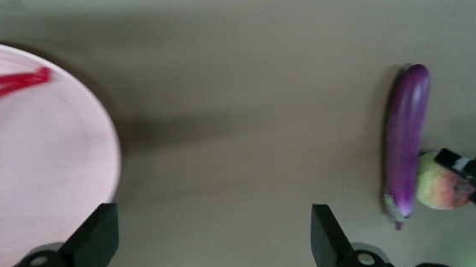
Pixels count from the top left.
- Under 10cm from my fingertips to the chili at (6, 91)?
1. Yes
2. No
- 2.
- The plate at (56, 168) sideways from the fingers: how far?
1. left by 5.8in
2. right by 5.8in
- 1.
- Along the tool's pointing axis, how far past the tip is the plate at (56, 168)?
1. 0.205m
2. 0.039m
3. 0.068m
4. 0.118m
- 4.
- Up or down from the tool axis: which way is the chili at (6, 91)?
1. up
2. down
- 1.
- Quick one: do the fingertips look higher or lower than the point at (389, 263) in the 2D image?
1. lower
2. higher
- 2.
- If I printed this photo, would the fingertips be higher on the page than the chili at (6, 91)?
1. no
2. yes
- 1.
